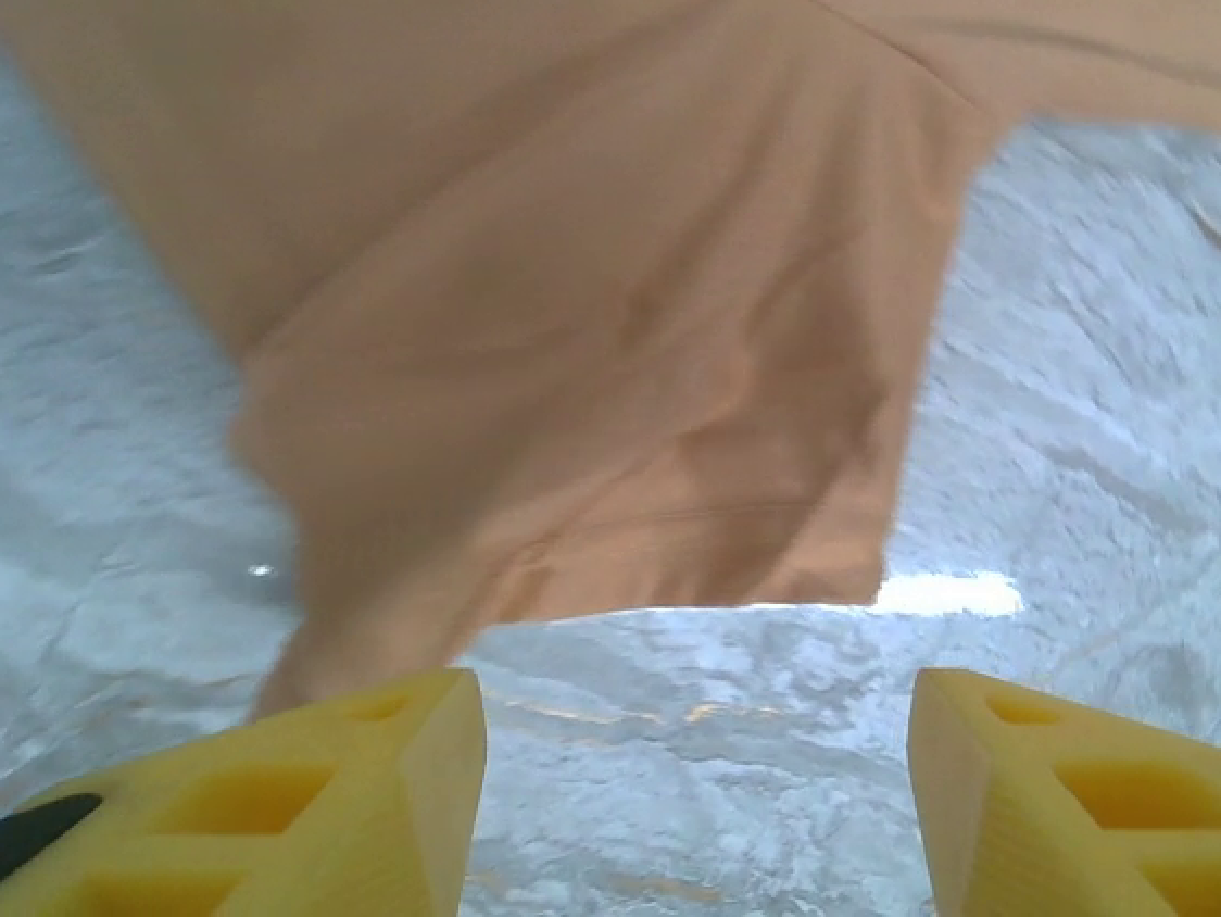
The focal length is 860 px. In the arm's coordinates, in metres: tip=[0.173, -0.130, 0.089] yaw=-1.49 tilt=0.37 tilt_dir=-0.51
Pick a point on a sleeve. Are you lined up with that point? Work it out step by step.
Sleeve: pixel (609, 396)
Going straight down, the gripper lands at: (614, 523)
Offset right in the picture ≈ -0.001 m
Offset up in the picture ≈ 0.025 m
Picture right, in the arm's axes = (cos(yaw), sin(yaw)) = (cos(-1.49), sin(-1.49)) = (0.081, -0.997)
Picture up, in the arm's axes = (-sin(yaw), cos(yaw)) = (0.997, 0.081)
Move = offset right * picture right + offset up * picture up = -0.001 * (0.081, -0.997) + 0.025 * (0.997, 0.081) = (0.025, 0.003) m
Goal = tip + move = (0.173, -0.130) + (0.025, 0.003) = (0.198, -0.127) m
Distance to move = sqrt(0.025^2 + 0.003^2) = 0.025 m
Lined up (within 0.02 m)? 0.025 >= 0.02, so no
